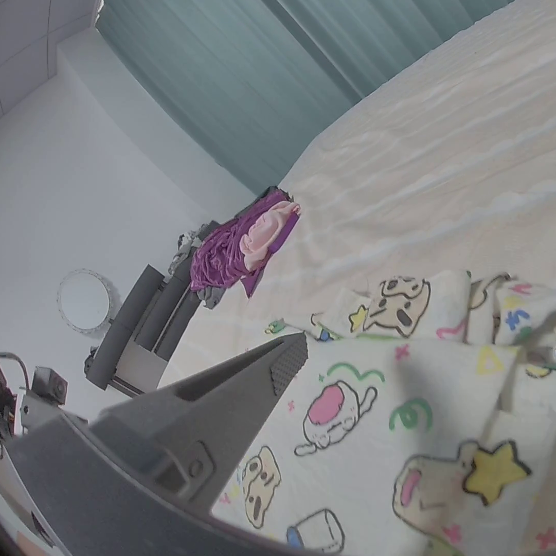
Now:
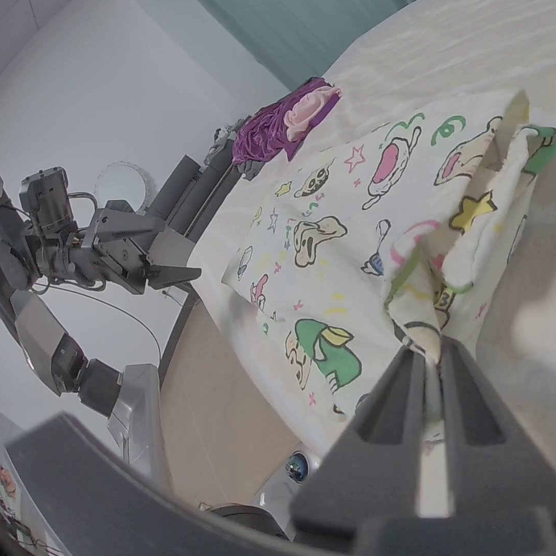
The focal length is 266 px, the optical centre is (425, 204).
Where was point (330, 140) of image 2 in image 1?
[292, 281]
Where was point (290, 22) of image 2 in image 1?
[247, 123]
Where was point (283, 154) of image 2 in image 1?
[241, 286]
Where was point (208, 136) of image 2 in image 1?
[172, 243]
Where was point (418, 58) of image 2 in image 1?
[380, 172]
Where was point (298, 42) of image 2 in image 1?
[256, 143]
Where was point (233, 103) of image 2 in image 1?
[194, 208]
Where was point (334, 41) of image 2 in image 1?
[292, 140]
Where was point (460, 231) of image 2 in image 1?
moved
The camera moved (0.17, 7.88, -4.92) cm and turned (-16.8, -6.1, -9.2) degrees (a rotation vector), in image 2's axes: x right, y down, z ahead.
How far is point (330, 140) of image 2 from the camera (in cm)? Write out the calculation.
In image 1: (292, 281)
Lens distortion: too large to triangulate
Estimated depth ≈ 41.4 cm
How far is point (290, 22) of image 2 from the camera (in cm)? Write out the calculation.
In image 1: (247, 123)
Lens distortion: too large to triangulate
Estimated depth ≈ 170.7 cm
